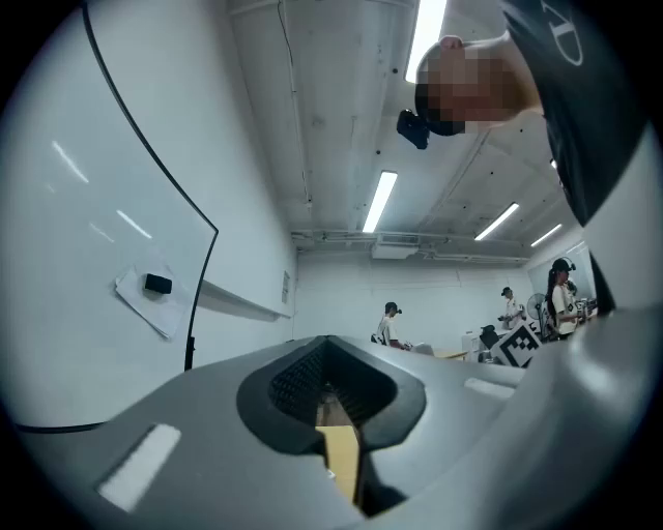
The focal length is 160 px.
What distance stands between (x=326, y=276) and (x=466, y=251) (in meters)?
3.87

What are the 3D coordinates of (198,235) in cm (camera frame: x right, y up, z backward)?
(-64.7, 13.6, -62.4)

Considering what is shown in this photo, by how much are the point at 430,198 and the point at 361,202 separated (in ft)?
4.54

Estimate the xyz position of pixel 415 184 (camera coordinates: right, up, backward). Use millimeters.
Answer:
(1488, 1382, -2376)

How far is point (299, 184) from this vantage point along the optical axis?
2194 millimetres

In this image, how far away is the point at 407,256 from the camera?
3545 millimetres

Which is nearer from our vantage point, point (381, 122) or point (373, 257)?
point (381, 122)

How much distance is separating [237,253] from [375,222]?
205.9 cm

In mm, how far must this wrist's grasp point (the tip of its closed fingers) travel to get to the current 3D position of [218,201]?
1269

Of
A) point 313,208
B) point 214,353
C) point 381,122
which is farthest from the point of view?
point 313,208

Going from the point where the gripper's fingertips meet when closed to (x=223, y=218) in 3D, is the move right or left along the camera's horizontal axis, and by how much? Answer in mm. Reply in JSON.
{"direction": "left", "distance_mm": 819}

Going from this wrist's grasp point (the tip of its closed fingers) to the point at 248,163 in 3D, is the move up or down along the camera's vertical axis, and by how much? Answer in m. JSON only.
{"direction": "up", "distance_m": 1.064}

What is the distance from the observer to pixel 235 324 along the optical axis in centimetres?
139.5

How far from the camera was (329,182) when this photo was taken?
238.1cm

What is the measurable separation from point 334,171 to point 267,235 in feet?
4.57

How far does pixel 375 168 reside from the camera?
215.3 cm

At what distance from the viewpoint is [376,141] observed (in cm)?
176.0

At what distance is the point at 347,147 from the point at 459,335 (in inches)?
183.69

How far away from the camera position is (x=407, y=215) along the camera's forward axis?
3070 millimetres

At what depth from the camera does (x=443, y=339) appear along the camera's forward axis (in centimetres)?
303.5

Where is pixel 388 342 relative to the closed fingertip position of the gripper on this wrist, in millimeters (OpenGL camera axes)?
(841, -1103, -1960)

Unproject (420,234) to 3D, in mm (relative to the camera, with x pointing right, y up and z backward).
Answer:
(1861, 606, -2983)

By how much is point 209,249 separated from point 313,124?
192.1 centimetres

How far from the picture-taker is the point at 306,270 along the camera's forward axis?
3649mm

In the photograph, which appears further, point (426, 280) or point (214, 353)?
point (426, 280)

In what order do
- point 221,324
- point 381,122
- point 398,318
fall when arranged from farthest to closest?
point 398,318 → point 381,122 → point 221,324

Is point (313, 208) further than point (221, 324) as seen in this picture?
Yes
